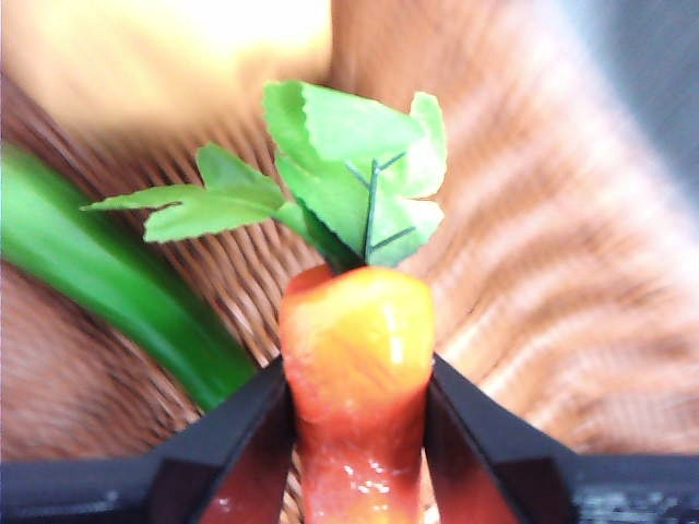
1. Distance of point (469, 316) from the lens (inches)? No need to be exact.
8 inches
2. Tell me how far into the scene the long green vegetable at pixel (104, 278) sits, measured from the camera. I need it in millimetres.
155 millimetres
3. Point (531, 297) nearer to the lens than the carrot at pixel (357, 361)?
no
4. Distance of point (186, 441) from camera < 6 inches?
yes
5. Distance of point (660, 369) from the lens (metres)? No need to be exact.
0.17 metres
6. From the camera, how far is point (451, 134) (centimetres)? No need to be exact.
17 centimetres
